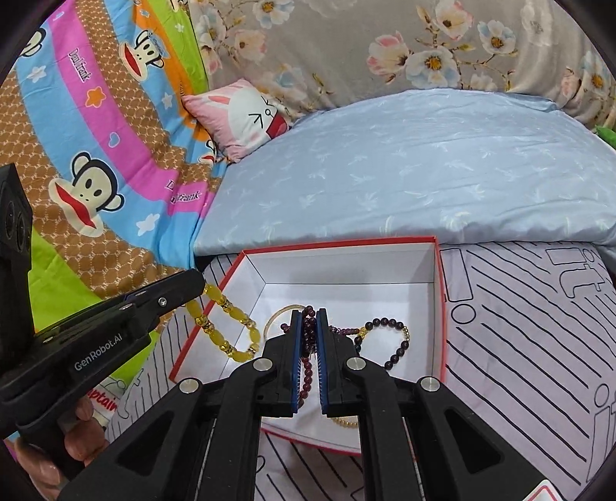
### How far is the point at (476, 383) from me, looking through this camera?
14.4 cm

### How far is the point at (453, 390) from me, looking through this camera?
15.1 cm

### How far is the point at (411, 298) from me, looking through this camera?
23.4 cm

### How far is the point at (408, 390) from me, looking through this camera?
6.4 cm

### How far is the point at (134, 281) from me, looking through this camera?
37.7 cm

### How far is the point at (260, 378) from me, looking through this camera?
6.9 cm

